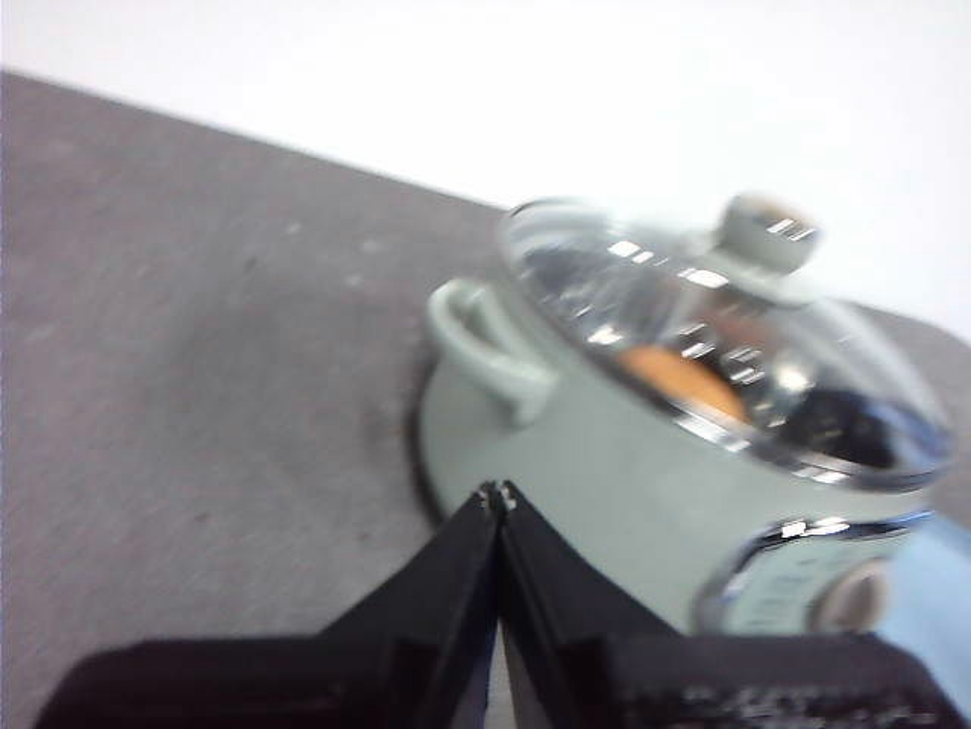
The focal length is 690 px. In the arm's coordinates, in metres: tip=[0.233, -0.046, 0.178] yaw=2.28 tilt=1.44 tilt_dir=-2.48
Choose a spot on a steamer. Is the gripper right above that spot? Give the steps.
Steamer: at (607, 471)
Where the gripper would land: below the picture
Error right in the picture ≈ 0.067 m
Error up in the picture ≈ 0.111 m
Picture right, in the arm's axes = (cos(yaw), sin(yaw)) = (cos(2.28), sin(2.28)) = (-0.651, 0.759)
Picture up, in the arm's axes = (-sin(yaw), cos(yaw)) = (-0.759, -0.651)
Move = error right * picture right + error up * picture up = 0.067 * (-0.651, 0.759) + 0.111 * (-0.759, -0.651) = (-0.128, -0.021) m
Goal = tip + move = (0.233, -0.046) + (-0.128, -0.021) = (0.105, -0.067) m
Distance to move = sqrt((-0.128)^2 + (-0.021)^2) = 0.130 m
Lined up (within 0.02 m)? 0.130 >= 0.02, so no
